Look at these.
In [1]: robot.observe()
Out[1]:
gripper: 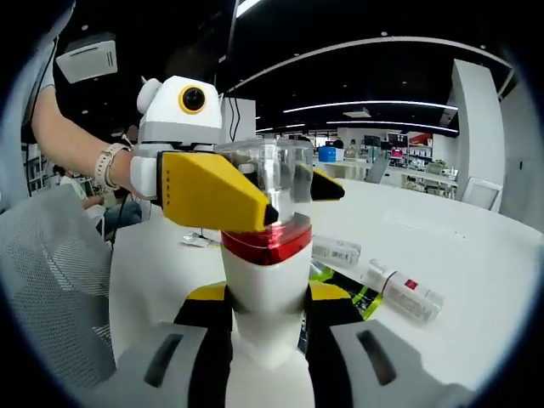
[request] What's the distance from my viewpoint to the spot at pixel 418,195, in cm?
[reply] 66.1 centimeters
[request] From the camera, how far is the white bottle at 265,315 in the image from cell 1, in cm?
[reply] 8.1 centimeters
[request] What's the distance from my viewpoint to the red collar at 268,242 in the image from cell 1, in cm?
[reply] 7.0 centimeters
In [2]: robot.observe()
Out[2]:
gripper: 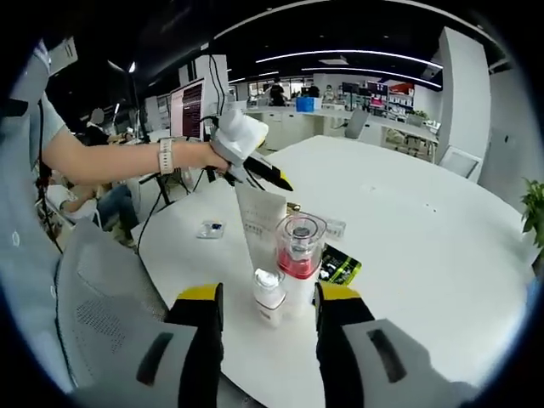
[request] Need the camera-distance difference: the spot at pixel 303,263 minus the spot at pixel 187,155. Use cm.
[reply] -10.0 centimeters
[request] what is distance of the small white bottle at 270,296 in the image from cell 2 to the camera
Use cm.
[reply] 15.7 centimeters
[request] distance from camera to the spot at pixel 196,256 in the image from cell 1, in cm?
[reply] 27.8 centimeters
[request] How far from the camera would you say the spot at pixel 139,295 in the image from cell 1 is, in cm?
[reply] 16.8 centimeters
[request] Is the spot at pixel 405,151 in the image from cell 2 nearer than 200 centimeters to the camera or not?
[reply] no
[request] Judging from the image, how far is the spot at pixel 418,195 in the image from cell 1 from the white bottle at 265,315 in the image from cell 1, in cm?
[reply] 94.5 centimeters
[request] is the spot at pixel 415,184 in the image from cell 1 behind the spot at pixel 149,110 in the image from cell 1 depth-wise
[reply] yes
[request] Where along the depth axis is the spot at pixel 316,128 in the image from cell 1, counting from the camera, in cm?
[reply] 535.1 centimeters
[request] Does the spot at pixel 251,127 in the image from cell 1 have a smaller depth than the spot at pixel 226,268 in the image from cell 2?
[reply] no
